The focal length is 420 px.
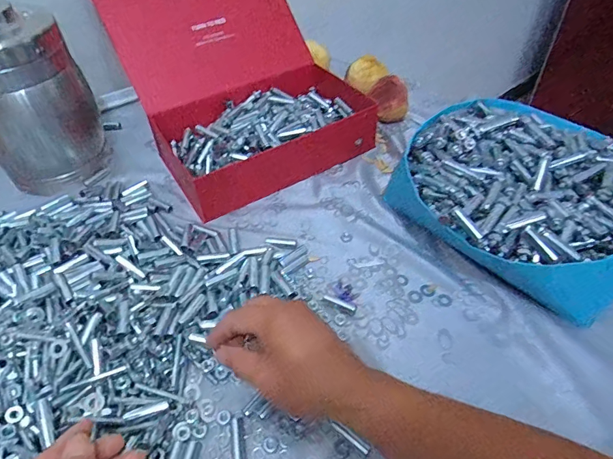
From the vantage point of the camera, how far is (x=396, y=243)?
537 millimetres

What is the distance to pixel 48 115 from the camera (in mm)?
570

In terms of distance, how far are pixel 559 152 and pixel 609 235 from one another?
0.121 metres

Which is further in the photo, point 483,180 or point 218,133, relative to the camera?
point 218,133

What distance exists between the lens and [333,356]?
325mm

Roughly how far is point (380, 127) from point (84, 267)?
19.04 inches

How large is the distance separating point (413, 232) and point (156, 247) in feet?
1.071

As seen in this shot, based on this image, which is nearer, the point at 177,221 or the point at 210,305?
the point at 210,305

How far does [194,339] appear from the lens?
42.7cm

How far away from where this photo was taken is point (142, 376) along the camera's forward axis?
1.297 ft

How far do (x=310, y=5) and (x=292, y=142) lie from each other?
0.728 m

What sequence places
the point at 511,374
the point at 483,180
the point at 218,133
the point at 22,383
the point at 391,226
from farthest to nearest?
the point at 218,133
the point at 391,226
the point at 483,180
the point at 511,374
the point at 22,383

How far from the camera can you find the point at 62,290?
45.4 centimetres

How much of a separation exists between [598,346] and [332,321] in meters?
0.268

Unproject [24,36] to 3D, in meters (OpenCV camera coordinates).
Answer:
(-0.349, -0.240, 0.510)

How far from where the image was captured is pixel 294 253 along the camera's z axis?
1.720 feet

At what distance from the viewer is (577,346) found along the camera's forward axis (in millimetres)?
435

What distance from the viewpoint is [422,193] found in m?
0.499

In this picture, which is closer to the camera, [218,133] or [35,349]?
[35,349]

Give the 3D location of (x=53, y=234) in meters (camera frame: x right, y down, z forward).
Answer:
(-0.312, 0.006, 0.515)

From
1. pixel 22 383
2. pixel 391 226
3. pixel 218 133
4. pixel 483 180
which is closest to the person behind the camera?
pixel 22 383

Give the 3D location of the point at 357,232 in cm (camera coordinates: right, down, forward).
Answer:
(6.6, 0.4, 55.0)

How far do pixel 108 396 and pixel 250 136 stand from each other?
1.212ft
